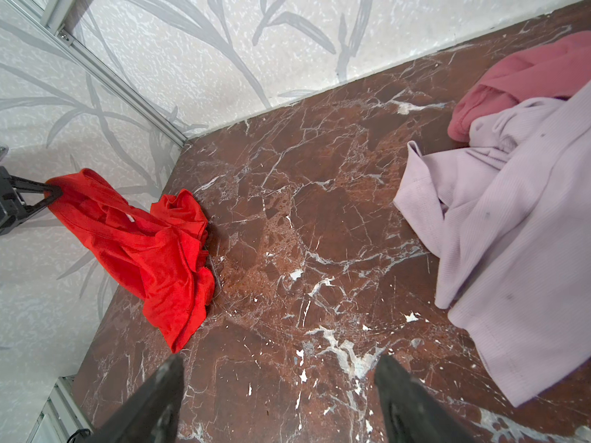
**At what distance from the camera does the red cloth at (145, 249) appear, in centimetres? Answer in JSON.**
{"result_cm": 42.9}

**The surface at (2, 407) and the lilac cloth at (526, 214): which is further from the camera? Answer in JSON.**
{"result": "surface at (2, 407)"}

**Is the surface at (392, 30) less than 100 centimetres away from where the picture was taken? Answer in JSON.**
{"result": true}

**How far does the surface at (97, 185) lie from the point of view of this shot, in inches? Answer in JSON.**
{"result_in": 16.4}

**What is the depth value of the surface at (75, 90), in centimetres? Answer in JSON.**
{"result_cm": 62.1}

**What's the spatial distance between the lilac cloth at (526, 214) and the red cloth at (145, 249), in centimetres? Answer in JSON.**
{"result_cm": 50.2}

